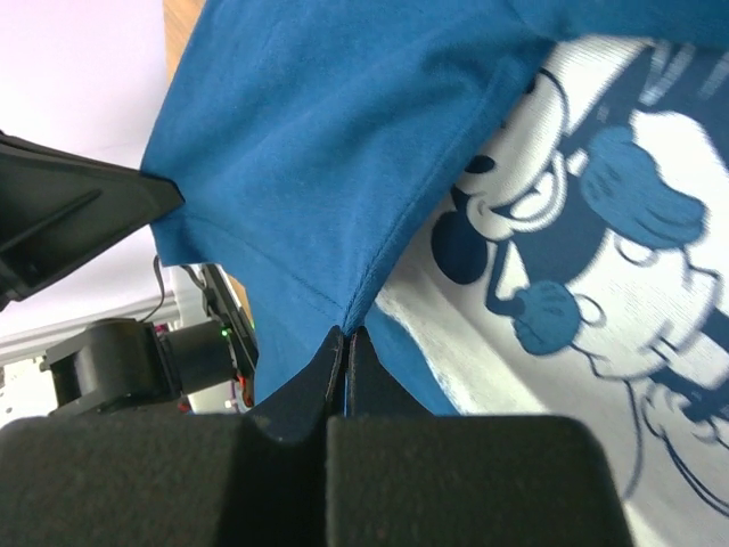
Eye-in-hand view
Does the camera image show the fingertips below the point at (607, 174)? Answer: Yes.
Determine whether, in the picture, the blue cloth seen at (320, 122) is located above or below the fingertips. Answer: Above.
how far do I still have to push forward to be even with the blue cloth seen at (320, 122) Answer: About 5.7 cm.
